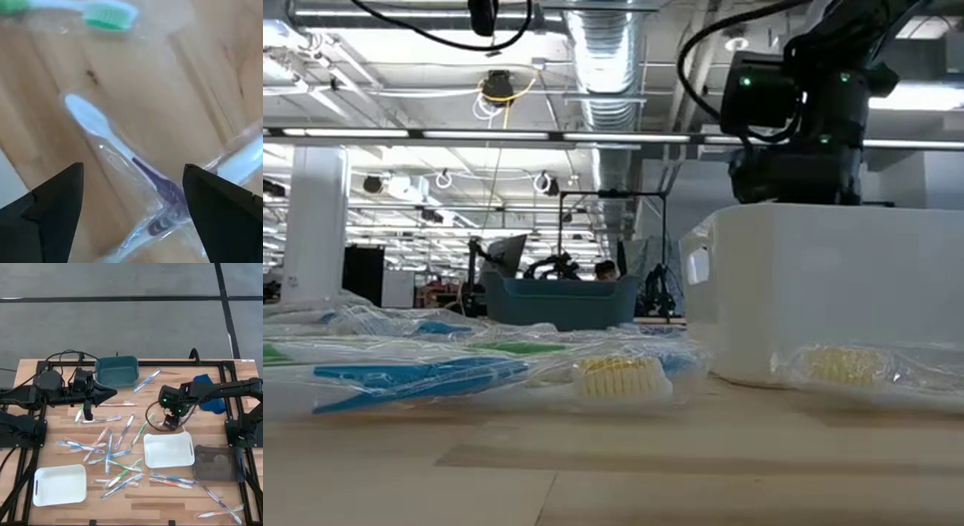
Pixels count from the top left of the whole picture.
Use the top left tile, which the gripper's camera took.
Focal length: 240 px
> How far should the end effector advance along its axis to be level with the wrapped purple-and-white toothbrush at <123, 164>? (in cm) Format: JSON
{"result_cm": 4.6}
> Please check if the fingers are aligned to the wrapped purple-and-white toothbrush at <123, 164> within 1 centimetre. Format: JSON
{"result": false}
